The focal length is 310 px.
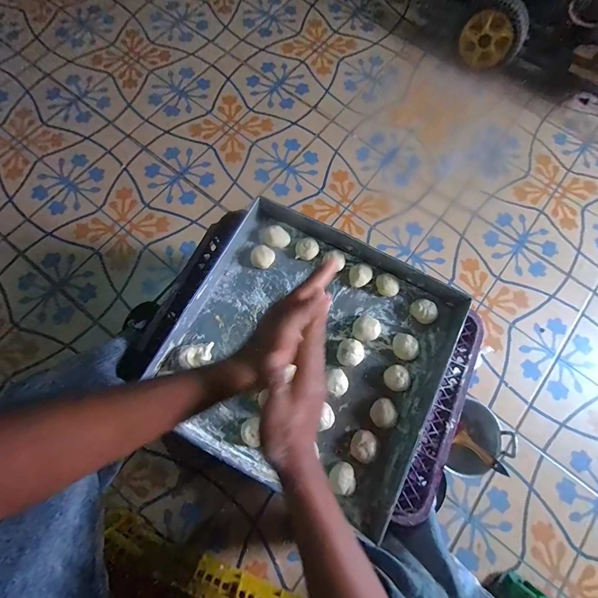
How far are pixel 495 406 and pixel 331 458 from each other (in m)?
0.560

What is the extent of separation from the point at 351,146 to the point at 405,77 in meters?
0.388

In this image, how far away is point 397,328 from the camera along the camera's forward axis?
610 mm

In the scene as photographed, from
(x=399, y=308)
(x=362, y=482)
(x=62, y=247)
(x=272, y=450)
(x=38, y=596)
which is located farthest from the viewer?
(x=62, y=247)

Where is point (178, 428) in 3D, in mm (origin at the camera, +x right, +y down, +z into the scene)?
(-201, 217, 520)

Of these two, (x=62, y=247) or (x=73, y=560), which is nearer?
(x=73, y=560)

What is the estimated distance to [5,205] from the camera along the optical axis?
93.6 centimetres

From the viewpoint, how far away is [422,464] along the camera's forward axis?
1.794ft

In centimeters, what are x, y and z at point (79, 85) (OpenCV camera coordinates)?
(-75.2, -73.4, 106.8)

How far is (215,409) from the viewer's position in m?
0.554

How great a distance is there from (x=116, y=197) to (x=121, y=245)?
151 mm

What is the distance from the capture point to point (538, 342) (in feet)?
2.927

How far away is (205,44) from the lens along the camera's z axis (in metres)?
1.139

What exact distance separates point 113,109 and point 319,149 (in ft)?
2.306

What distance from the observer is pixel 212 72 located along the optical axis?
1103mm

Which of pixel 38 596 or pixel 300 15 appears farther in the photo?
pixel 300 15

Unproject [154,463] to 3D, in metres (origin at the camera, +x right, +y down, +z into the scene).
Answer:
(-0.372, 0.423, 0.801)

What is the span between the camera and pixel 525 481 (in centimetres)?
78.8

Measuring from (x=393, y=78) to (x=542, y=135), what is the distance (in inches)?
22.41

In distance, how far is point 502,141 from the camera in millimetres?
1081

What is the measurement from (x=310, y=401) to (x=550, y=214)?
3.672ft

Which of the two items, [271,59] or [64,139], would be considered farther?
[271,59]

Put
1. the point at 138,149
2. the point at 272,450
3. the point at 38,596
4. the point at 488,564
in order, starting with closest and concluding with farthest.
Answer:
the point at 272,450
the point at 38,596
the point at 488,564
the point at 138,149
